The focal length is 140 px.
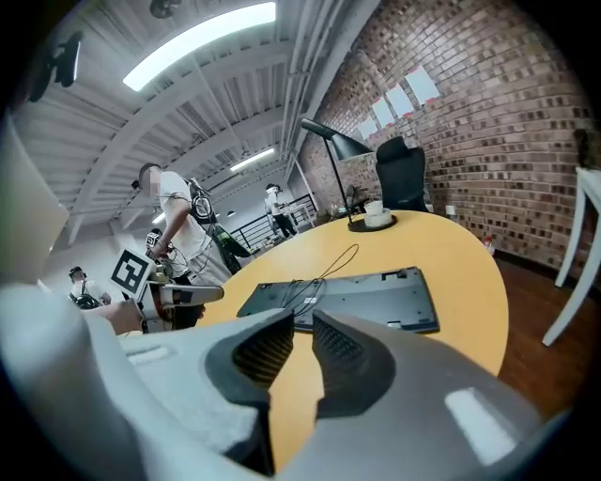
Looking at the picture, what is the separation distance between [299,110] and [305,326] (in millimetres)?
3307

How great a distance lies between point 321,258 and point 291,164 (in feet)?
16.39

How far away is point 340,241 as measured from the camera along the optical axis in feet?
1.82

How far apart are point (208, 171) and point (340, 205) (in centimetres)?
399.4

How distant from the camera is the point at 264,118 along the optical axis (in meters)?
2.40

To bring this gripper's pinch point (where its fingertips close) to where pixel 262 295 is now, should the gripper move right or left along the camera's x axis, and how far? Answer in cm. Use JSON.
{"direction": "left", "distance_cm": 10.4}

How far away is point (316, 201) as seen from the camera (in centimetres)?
509.2

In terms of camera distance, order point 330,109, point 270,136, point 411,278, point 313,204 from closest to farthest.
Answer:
point 411,278, point 330,109, point 270,136, point 313,204

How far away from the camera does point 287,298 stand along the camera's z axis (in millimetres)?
322

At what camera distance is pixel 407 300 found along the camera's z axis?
0.604 feet

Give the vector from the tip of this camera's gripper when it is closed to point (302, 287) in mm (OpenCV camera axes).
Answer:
(9, 65, 224)

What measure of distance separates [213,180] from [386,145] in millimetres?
4906

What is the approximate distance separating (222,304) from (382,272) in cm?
54.8

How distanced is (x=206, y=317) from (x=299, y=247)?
510mm

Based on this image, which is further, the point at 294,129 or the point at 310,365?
the point at 294,129

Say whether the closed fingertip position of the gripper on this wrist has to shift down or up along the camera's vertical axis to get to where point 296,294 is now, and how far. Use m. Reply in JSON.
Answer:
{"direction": "down", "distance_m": 0.078}

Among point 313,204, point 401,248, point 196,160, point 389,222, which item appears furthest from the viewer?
point 313,204

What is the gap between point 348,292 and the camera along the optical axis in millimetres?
258

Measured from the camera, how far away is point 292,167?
187.40 inches

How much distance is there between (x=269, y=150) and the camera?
322.9cm

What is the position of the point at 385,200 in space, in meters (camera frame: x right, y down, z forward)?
(0.820, -0.377, 1.257)

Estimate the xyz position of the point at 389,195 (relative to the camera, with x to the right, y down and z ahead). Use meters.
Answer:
(0.828, -0.408, 1.197)

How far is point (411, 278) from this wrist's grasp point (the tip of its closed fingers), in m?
0.23

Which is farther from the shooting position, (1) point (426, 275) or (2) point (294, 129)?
(2) point (294, 129)

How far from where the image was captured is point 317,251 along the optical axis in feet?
1.88

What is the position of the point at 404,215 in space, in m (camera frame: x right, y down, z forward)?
(0.416, -0.095, 0.502)

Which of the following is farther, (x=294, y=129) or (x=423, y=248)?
(x=294, y=129)
